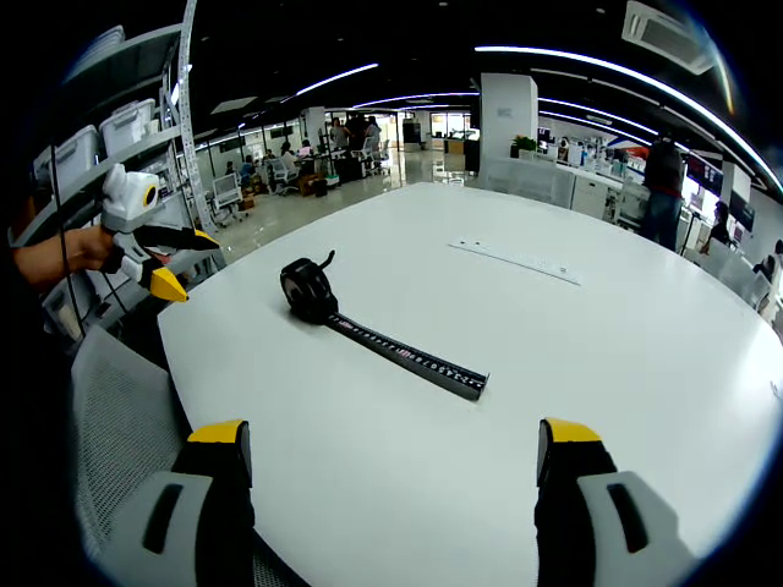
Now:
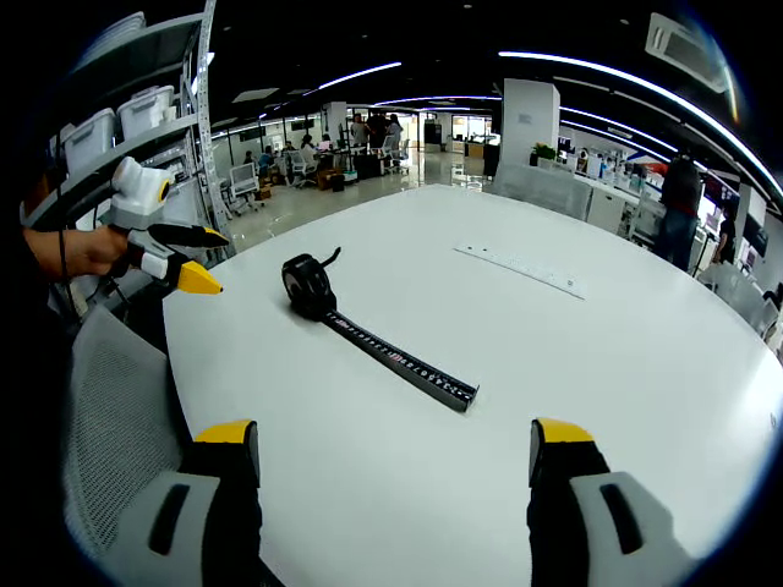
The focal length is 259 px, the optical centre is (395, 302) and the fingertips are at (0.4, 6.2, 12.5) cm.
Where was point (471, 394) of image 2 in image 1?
[482, 382]
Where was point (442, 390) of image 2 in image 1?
[453, 381]
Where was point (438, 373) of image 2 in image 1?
[448, 365]
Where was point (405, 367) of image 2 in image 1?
[414, 362]
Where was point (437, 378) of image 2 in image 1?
[447, 370]
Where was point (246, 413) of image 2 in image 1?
[241, 415]
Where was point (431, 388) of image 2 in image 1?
[441, 380]
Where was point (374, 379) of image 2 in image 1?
[380, 376]
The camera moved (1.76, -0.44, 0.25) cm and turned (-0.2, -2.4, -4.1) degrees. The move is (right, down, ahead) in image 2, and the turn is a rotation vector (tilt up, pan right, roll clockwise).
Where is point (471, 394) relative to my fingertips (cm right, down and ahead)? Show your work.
In image 1: (482, 382)
Lens distortion: small
With the camera's turn undone = (482, 382) rotated by (0.2, 2.4, 4.1) degrees = (488, 389)
Disparity in x = 488 - 471 = 17 px
Pixels from centre = 488 - 395 = 93 px
Depth = (focal length * move right - pixels from centre * move ahead) / disparity = (259 * 1.76 - 93 * 0.25) / 17 = (455.84 - 23.25) / 17 = 432.59 / 17 = 25.4 cm
Right of the camera ~ 8.0 cm
Down from the camera ~ 9.9 cm
Offset = (right, down, depth) - fingertips = (8.0, 9.9, 25.4) - (0.4, 6.2, 12.5) = (7.6, 3.7, 12.9) cm
Would closing now pinch that exact spot? no
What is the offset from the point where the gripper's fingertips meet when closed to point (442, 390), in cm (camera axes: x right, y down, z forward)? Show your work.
In image 1: (453, 381)
Lens distortion: small
With the camera's turn undone = (453, 381) rotated by (0.2, 2.4, 4.1) degrees = (459, 385)
Disparity in x = 459 - 442 = 17 px
Pixels from centre = 459 - 395 = 64 px
Depth = (focal length * move right - pixels from centre * move ahead) / disparity = (259 * 1.76 - 64 * 0.25) / 17 = (455.84 - 16) / 17 = 439.84 / 17 = 25.9 cm
Right of the camera ~ 4.9 cm
Down from the camera ~ 9.3 cm
Offset = (right, down, depth) - fingertips = (4.9, 9.3, 25.9) - (0.4, 6.2, 12.5) = (4.5, 3.1, 13.4) cm
Would closing now pinch that exact spot? no
